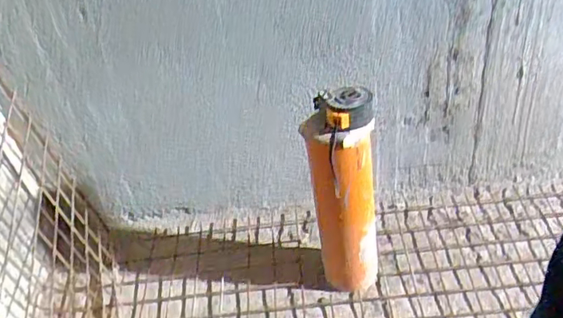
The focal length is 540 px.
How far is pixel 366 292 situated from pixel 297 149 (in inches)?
12.72

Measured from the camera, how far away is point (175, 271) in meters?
1.14

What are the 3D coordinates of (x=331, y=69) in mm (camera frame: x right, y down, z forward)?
(94, -167, 1024)

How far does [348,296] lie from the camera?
1.03 metres

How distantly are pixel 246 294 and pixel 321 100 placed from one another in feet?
1.46

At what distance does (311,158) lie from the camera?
844mm

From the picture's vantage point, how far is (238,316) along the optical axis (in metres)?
1.03

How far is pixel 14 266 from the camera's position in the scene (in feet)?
3.53

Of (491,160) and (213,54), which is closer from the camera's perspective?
(213,54)

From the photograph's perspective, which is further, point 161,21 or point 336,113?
point 161,21

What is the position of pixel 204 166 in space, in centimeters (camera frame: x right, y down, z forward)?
(-17.0, 1.7, 120.5)

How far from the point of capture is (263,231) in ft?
3.91

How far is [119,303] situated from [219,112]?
0.43 metres

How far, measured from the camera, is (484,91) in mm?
1071

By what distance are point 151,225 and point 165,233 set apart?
0.04 meters

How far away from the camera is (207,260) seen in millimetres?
1142

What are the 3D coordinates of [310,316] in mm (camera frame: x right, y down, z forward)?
(54, 294, 1015)

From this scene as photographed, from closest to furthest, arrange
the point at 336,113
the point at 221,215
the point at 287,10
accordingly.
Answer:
1. the point at 336,113
2. the point at 287,10
3. the point at 221,215

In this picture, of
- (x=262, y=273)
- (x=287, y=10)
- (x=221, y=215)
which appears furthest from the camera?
(x=221, y=215)

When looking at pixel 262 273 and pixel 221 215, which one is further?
pixel 221 215

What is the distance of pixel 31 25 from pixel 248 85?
40.6 centimetres

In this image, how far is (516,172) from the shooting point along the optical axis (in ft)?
3.88

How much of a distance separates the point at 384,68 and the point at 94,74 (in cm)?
56.3
